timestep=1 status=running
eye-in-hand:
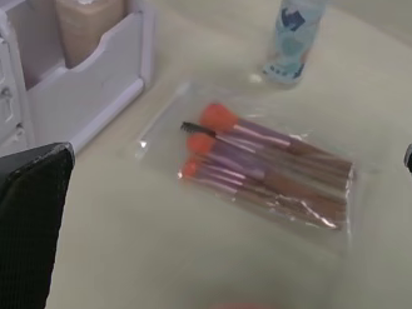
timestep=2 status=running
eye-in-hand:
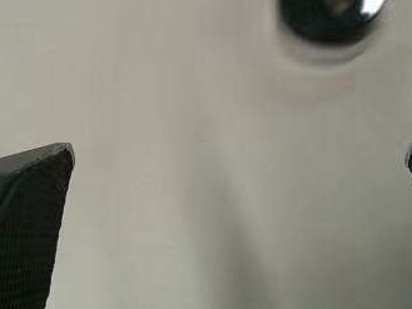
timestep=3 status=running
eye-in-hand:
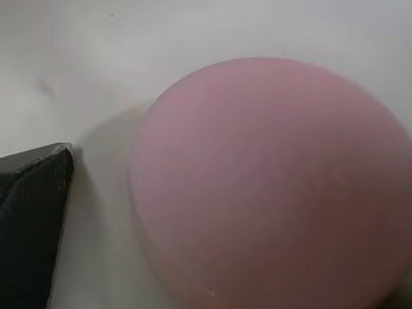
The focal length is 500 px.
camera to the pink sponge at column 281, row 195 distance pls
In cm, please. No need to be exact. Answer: approx. 8 cm
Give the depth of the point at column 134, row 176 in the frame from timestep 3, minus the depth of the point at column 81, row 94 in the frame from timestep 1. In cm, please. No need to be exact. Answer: -19 cm
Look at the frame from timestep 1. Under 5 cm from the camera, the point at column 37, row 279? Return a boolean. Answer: false
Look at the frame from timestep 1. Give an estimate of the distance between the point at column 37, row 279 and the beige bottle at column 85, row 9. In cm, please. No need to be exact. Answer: approx. 23 cm
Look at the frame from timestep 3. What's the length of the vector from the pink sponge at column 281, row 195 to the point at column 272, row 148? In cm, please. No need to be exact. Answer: approx. 1 cm
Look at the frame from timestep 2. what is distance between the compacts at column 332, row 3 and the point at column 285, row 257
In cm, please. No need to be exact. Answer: approx. 12 cm
